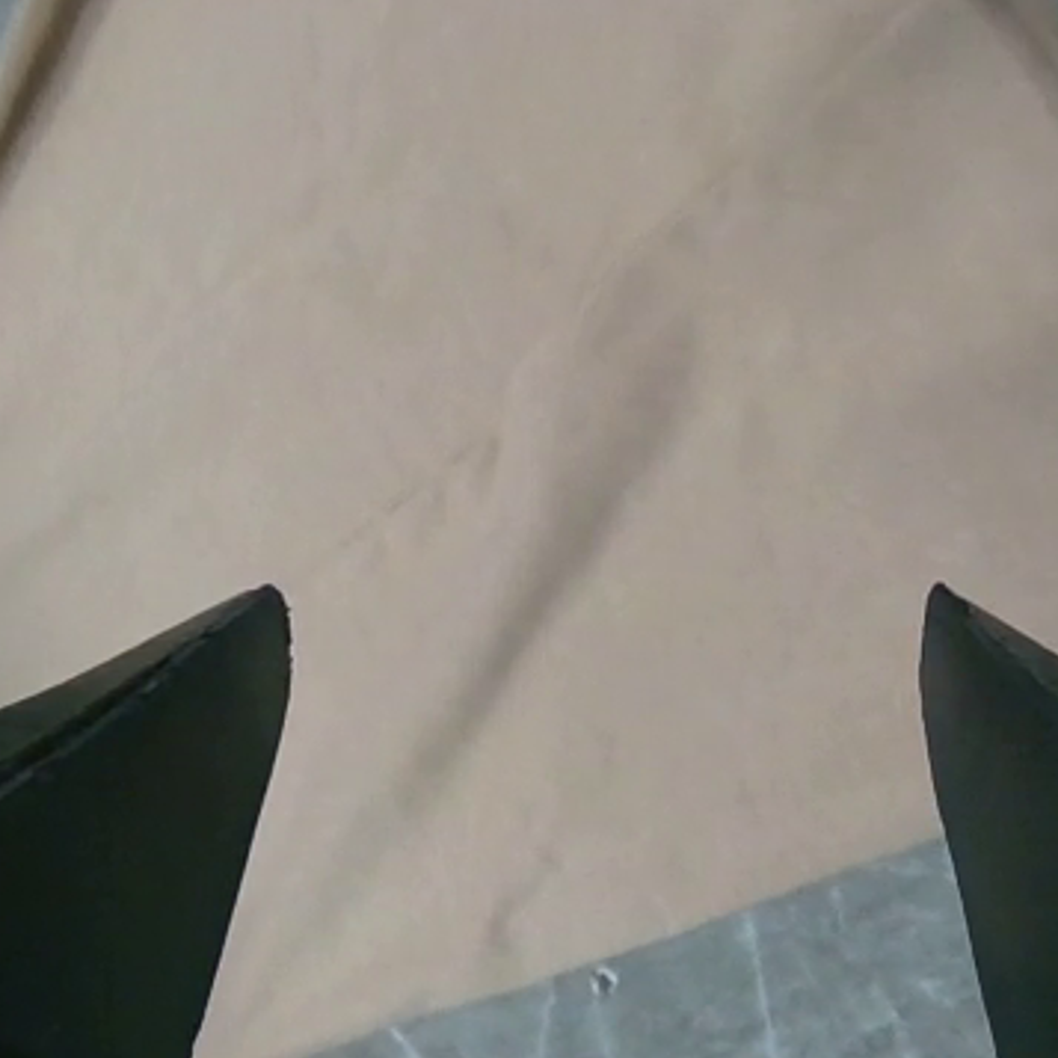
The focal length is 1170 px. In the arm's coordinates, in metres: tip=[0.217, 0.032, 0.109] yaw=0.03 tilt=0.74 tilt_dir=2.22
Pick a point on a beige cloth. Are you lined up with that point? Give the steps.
Beige cloth: pixel (561, 229)
Going straight down, the gripper lands at: (861, 438)
Offset right in the image ≈ -0.069 m
Offset up in the image ≈ 0.039 m
Image right, in the arm's axes = (cos(yaw), sin(yaw)) = (cos(0.03), sin(0.03)) = (1.000, 0.030)
Image up, in the arm's axes = (-sin(yaw), cos(yaw)) = (-0.030, 1.000)
Move = offset right * image right + offset up * image up = -0.069 * (1.000, 0.030) + 0.039 * (-0.030, 1.000) = (-0.070, 0.037) m
New position = tip + move = (0.217, 0.032) + (-0.070, 0.037) = (0.147, 0.069) m
Distance to move = sqrt((-0.070)^2 + 0.037^2) = 0.079 m
Lined up (within 0.02 m)? 0.079 >= 0.02, so no
